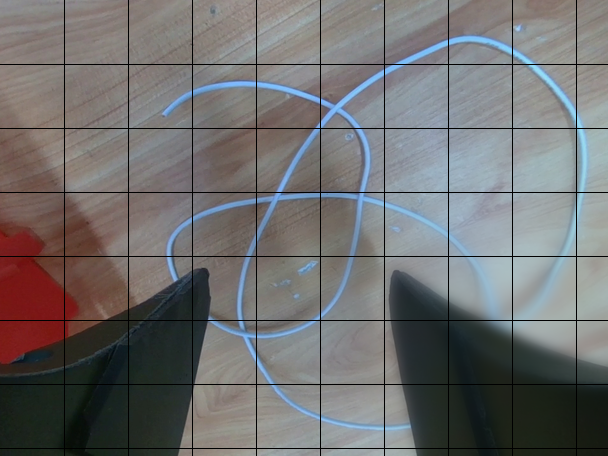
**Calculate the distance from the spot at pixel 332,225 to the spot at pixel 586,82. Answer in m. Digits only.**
0.106

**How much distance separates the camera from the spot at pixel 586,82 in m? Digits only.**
0.149

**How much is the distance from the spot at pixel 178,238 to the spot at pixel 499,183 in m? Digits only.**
0.127

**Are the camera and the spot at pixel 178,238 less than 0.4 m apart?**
yes

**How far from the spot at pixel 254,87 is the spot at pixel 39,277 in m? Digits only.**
0.112

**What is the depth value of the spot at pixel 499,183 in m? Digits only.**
0.158

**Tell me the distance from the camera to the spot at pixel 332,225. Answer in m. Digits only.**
0.163

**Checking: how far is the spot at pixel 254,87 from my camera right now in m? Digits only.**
0.150

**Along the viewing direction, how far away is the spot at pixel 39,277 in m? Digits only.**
0.160

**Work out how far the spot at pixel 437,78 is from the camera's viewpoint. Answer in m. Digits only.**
0.149

